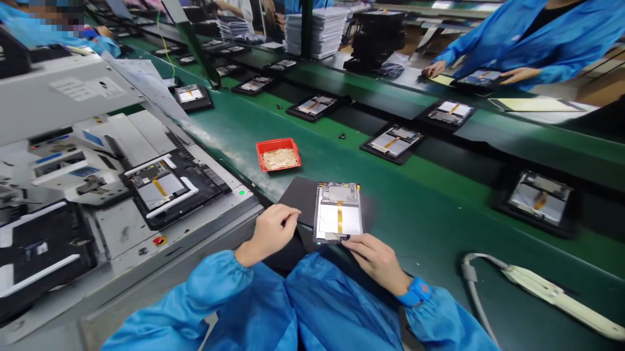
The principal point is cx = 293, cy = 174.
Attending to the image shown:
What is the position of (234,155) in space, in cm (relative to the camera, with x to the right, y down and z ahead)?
(-21.9, -9.3, 57.8)

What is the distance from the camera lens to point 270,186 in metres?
0.490

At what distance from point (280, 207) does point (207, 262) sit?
0.180 m

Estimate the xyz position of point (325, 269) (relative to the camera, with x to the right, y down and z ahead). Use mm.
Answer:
(103, 402, 493)

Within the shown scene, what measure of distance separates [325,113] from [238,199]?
0.584 meters

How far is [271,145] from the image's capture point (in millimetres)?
521

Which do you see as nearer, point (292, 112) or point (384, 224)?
point (384, 224)

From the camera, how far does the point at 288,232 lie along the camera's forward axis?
296 mm

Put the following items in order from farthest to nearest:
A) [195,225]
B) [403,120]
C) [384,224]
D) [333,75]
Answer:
[333,75], [403,120], [195,225], [384,224]

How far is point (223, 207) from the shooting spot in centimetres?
50.5

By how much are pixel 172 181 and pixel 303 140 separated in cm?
47.3

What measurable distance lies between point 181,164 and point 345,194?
1.791 ft

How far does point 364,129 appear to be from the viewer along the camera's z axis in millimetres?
617

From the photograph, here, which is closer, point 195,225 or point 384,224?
point 384,224

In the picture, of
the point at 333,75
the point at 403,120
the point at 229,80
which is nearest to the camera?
the point at 403,120

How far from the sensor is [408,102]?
0.916m

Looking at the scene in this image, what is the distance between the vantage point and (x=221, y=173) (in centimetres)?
58.5

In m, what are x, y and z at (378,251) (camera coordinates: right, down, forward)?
(0.160, 0.193, 0.290)

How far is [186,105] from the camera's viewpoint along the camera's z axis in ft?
2.430

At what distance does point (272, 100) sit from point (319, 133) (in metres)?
0.377

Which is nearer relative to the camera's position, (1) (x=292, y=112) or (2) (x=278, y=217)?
(2) (x=278, y=217)

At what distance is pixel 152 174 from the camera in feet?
1.622

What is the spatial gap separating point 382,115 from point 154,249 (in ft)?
3.350
